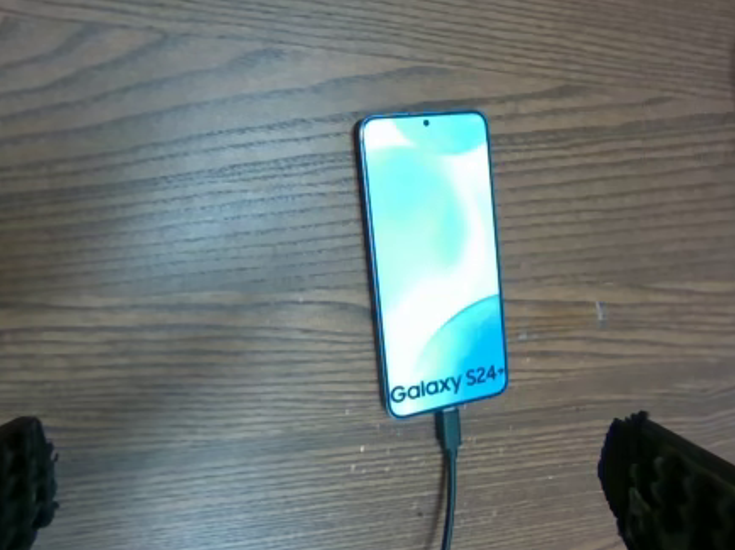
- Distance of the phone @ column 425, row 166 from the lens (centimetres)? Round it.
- Roughly 28 cm
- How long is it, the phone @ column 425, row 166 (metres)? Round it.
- Roughly 0.15 m
